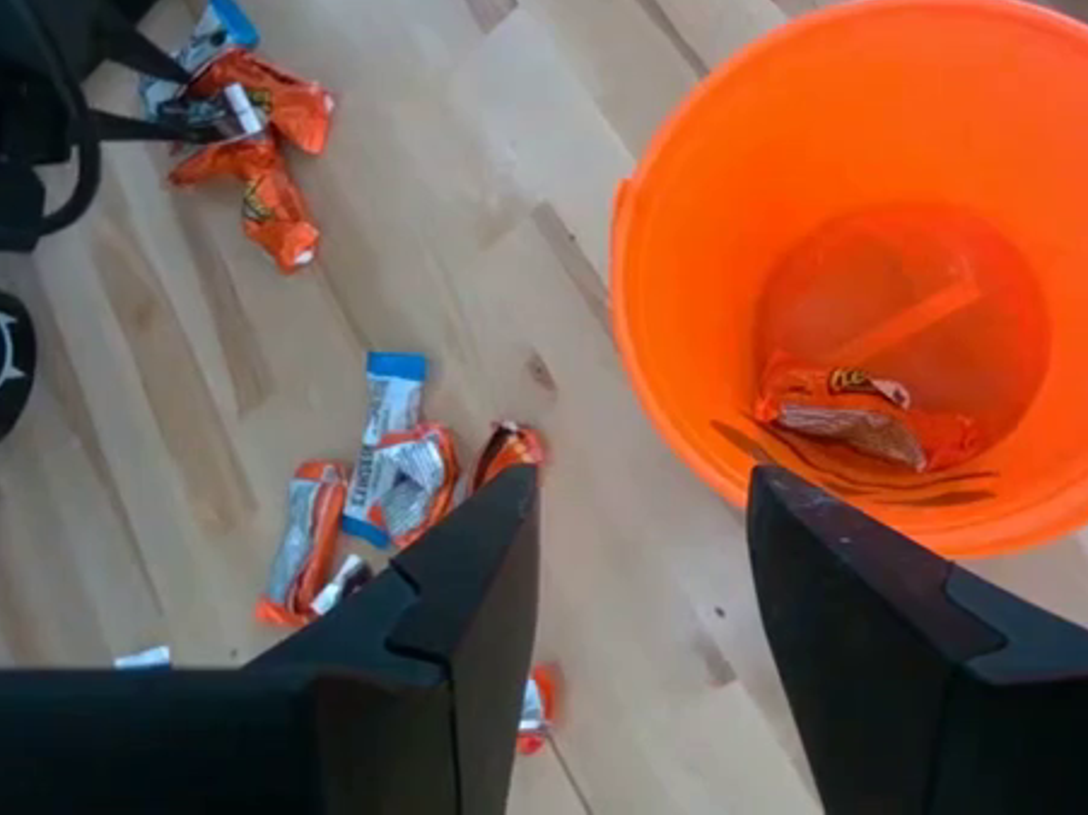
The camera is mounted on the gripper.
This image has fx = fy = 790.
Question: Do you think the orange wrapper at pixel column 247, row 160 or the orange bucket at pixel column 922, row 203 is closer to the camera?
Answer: The orange bucket.

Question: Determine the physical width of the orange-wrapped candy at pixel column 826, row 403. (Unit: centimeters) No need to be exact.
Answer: 3 cm.

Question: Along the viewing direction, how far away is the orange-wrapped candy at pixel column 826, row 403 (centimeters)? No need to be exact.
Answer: 28 cm.

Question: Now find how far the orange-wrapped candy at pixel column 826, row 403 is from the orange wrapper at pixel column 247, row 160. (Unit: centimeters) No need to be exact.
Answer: 33 cm.

